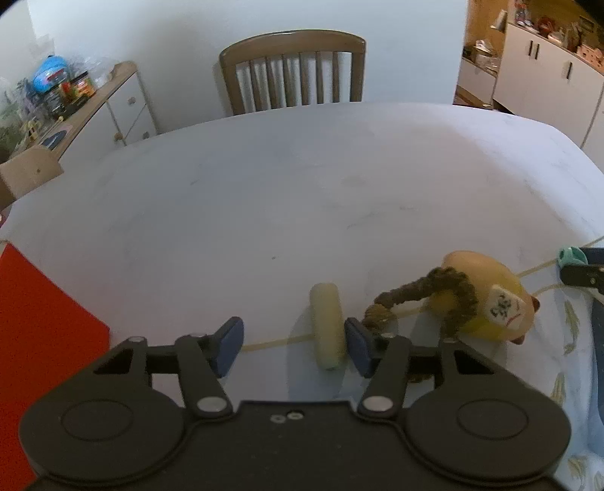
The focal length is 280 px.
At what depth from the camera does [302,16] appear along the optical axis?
672mm

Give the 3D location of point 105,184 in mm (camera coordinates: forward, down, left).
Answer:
(289, -94, 243)

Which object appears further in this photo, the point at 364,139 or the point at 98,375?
the point at 364,139

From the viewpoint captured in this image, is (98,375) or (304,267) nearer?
(98,375)

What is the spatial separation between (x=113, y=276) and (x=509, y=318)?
0.951ft

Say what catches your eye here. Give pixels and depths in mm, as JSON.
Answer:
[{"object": "pale waxy cylinder", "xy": [328, 325], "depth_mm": 151}]

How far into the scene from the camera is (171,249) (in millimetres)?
218

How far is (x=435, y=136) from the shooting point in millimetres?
294

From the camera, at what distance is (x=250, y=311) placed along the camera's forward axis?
182 millimetres

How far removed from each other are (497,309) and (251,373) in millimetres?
146

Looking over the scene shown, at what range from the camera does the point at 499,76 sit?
150.0 centimetres

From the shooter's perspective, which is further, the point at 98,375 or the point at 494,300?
the point at 494,300

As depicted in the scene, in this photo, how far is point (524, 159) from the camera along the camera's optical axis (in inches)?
10.71

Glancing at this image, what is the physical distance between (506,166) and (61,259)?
1.714 ft

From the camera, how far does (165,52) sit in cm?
67.0

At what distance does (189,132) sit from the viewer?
33.3 cm

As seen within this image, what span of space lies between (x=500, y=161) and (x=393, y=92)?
89.4cm

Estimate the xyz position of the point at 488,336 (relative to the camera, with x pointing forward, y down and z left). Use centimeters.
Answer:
(13.4, 4.6, -11.3)
